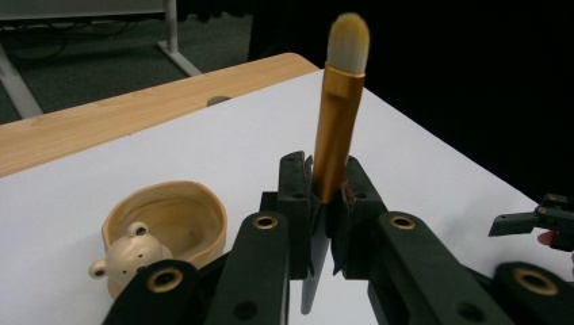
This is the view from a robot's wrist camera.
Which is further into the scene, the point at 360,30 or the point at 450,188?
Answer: The point at 450,188 is deeper.
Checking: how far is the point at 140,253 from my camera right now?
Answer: Close to 152 mm.
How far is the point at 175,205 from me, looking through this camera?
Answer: Depth: 231 mm.
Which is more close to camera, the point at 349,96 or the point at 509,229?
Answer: The point at 349,96 is closer to the camera.
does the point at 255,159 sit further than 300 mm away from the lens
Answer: yes
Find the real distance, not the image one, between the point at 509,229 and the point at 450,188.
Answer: Approximately 128 mm.
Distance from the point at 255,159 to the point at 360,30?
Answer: About 300 mm.
